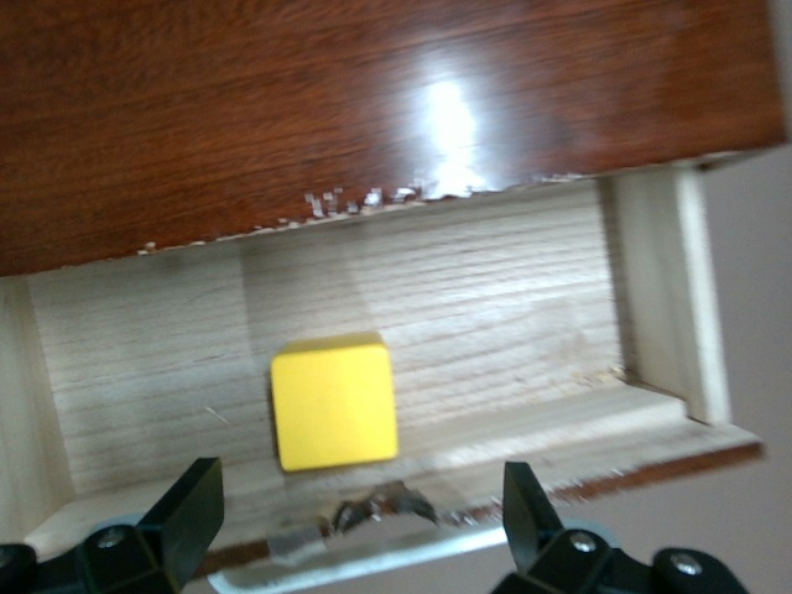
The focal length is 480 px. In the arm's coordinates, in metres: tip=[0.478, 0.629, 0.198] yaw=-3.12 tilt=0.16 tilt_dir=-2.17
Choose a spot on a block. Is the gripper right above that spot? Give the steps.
Block: at (333, 402)
Going straight down, the gripper lands at: (364, 443)
Offset right in the picture ~ -0.013 m
Offset up in the picture ~ 0.018 m
Picture right, in the arm's axes = (cos(yaw), sin(yaw)) = (cos(-3.12), sin(-3.12)) = (-1.000, -0.022)
Picture up, in the arm's axes = (-sin(yaw), cos(yaw)) = (0.022, -1.000)
Move = offset right * picture right + offset up * picture up = -0.013 * (-1.000, -0.022) + 0.018 * (0.022, -1.000) = (0.013, -0.018) m
New position = tip + move = (0.478, 0.629) + (0.013, -0.018) = (0.491, 0.611) m
Distance to move = sqrt(0.013**2 + (-0.018)**2) = 0.022 m
Lined up (within 0.02 m)? 0.022 >= 0.02, so no
